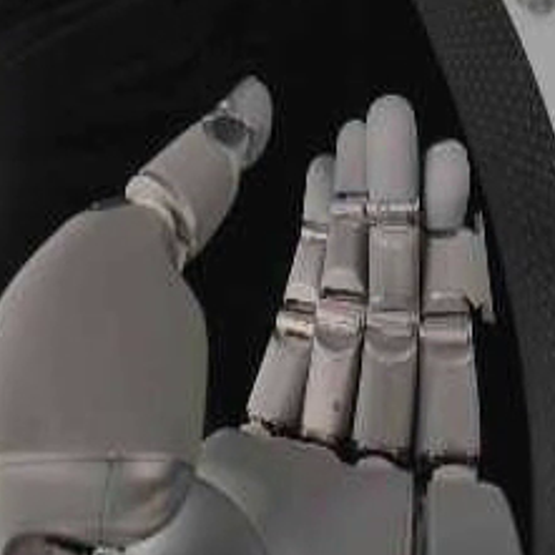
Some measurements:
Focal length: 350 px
How far apart, point to point, are the point at (516,239) and the point at (46,101)? Answer in cm. Roughly is fine. Approximately 121 centimeters
How far apart, point to point, are the point at (533,161) and the point at (124,6)? Answer in cm. Roughly is fine. Approximately 116 centimeters
How far apart, point to point, are the point at (64,91) and the point at (26,136)? Answer in cm. Roughly is fine. Approximately 18 centimeters
Which is at a greater distance from the camera, the point at (533,161) or the point at (124,6)? The point at (124,6)
